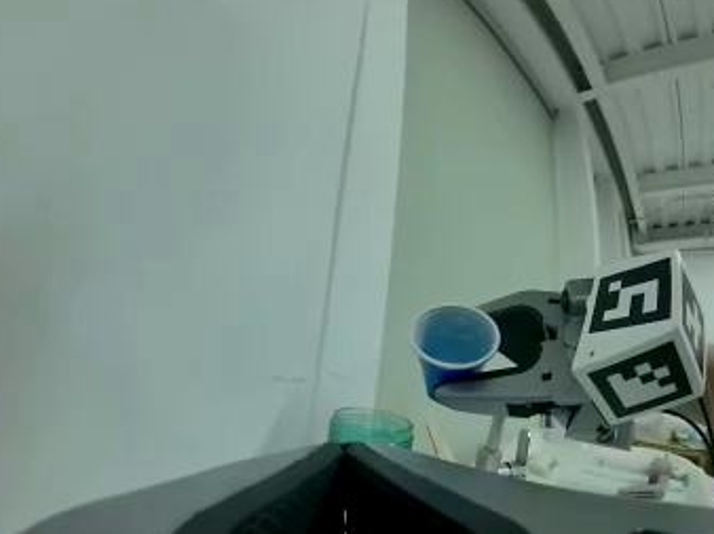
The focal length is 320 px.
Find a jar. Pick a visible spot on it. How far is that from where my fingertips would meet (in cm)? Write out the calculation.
Where the fingertips would meet: at (363, 434), depth ≈ 11.0 cm
Jar: at (372, 429), depth ≈ 21.2 cm
Forward = object depth - fingertip depth = 21.2 - 11.0 = 10.2 cm
Right of the fingertips ≈ 1.4 cm
Down from the fingertips ≈ 4.6 cm
Total distance = √(forward² + right² + down²) = √(10.2² + 1.4² + 4.6²) = 11.3 cm
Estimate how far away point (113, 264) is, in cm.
22.7
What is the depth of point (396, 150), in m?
0.44
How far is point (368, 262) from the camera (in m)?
0.40
